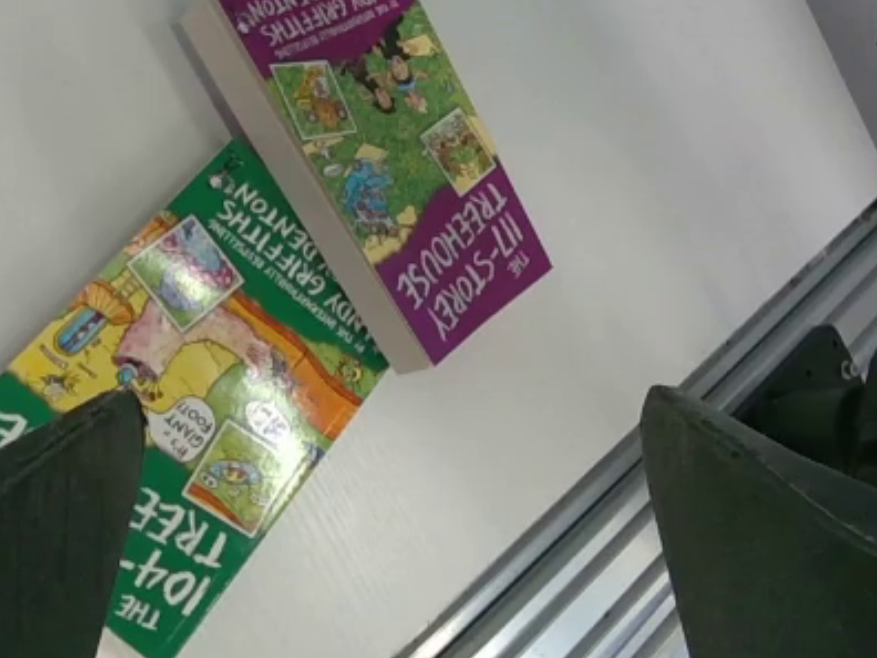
Measuring sideways from the green book at (222, 320), which edge of the frame, right or left, could a ruler reach in the shortest distance? -> Left
In standard image coordinates, is the x value of the green book at (222, 320) greater than half the image width? -> No
